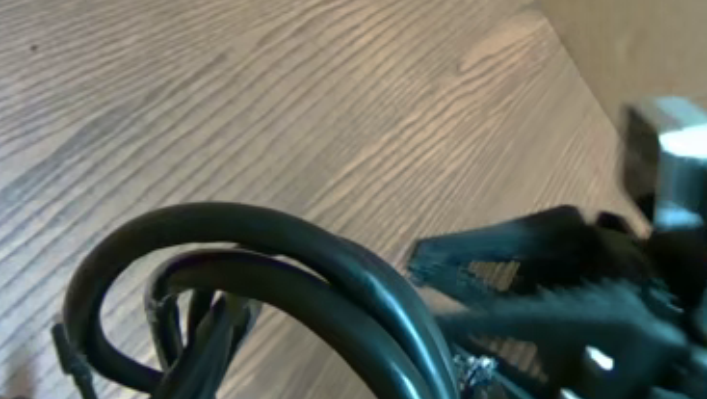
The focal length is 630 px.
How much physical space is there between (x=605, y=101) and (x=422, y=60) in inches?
14.65

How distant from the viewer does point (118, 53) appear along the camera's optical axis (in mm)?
408

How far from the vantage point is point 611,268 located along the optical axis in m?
0.231

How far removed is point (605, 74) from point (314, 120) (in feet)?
1.684

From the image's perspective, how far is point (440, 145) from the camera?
579mm

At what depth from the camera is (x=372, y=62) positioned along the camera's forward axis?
0.557 meters

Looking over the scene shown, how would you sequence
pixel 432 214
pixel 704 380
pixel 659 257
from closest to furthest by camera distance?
pixel 704 380 → pixel 659 257 → pixel 432 214

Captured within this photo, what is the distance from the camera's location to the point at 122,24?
41.6cm

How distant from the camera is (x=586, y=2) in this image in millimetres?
783

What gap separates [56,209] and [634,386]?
299 millimetres

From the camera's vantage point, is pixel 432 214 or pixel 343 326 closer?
pixel 343 326

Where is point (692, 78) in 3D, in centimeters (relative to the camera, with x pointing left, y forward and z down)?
(-44.5, 76.0, -16.0)

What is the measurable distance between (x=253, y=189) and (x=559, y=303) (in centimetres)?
26.7

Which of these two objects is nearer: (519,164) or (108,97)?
(108,97)

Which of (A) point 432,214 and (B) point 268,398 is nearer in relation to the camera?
(B) point 268,398

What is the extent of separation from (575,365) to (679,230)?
6.3 centimetres

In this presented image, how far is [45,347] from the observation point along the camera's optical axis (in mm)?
334

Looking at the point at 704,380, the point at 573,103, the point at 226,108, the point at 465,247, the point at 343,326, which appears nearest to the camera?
the point at 343,326

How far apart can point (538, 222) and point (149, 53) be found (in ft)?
0.923

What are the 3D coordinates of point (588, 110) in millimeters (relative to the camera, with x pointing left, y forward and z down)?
(-319, 814, -121)

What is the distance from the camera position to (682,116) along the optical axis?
0.714ft

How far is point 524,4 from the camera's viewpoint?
0.788m

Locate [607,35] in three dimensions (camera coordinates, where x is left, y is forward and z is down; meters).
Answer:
(-0.339, 0.791, -0.220)
